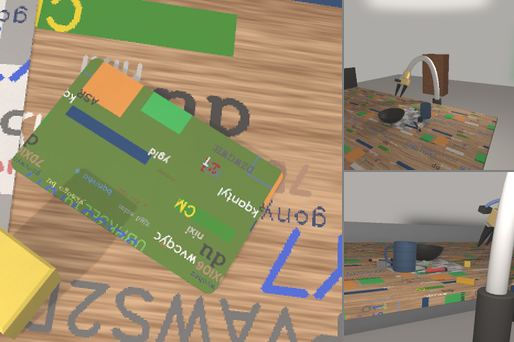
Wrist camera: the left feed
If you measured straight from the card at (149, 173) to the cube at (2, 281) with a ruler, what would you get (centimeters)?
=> Approximately 6.6cm.
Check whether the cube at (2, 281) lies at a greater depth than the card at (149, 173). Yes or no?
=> No.
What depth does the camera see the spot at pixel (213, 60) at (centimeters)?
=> 25.3cm.
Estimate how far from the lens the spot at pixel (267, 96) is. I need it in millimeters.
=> Estimated at 250mm.
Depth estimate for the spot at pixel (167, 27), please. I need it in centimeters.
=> It's about 25.7cm away.
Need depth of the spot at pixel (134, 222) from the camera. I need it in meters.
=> Roughly 0.228m.
